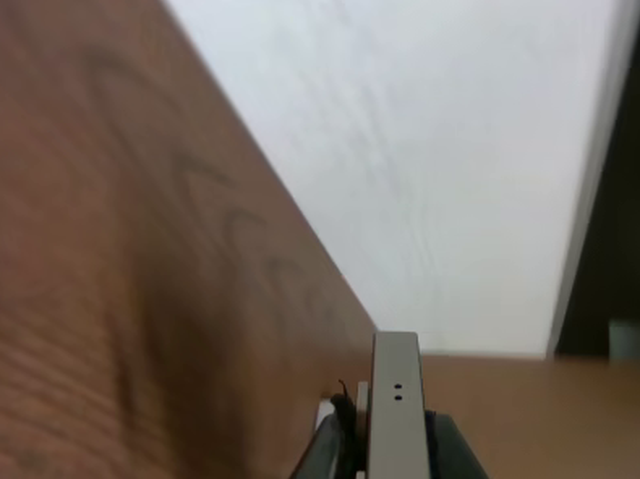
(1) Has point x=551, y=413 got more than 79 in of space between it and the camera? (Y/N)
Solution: N
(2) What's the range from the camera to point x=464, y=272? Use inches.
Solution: 32.4 in
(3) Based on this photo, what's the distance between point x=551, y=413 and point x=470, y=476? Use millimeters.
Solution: 1147 mm
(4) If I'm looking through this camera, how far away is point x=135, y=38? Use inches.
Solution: 16.8 in
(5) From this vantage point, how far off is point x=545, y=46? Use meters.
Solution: 0.421 m
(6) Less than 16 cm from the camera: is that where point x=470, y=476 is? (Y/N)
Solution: Y
